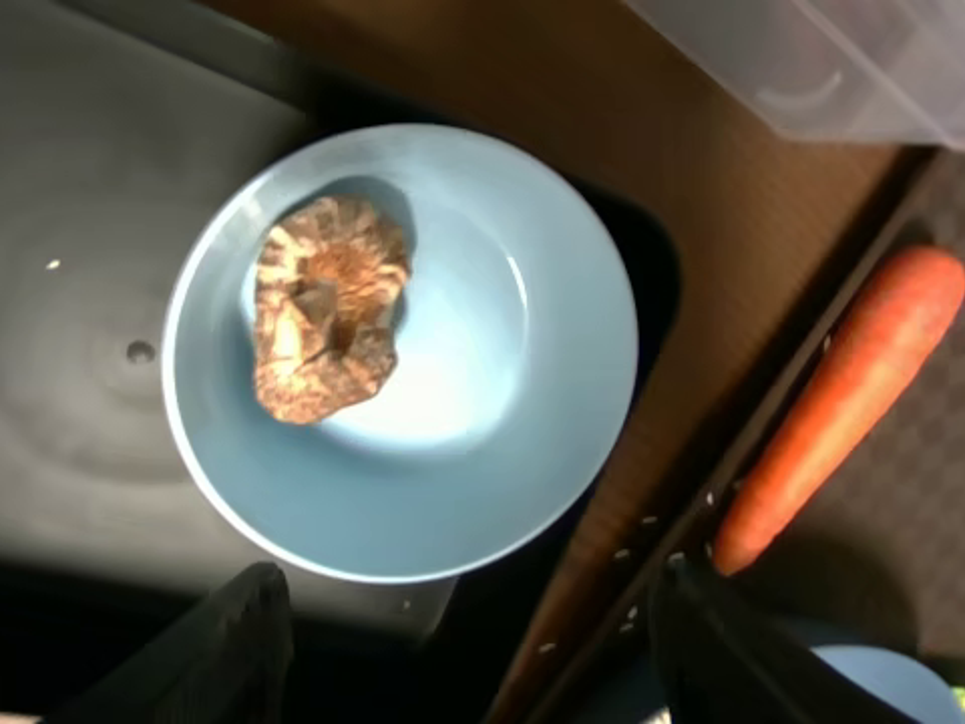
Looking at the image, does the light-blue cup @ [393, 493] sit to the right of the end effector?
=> no
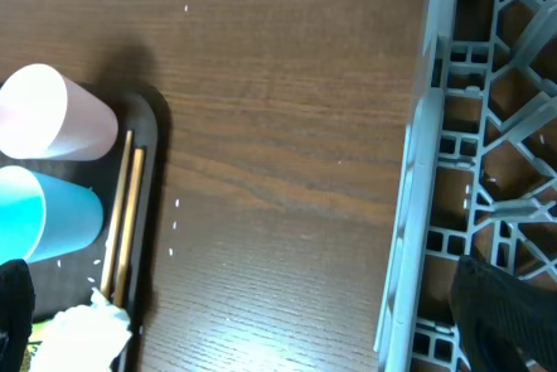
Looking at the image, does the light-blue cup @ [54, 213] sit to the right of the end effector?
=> no
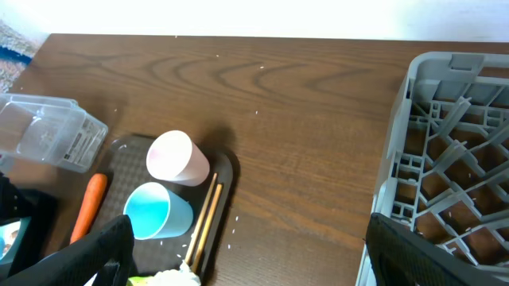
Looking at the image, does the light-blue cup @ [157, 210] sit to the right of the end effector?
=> no
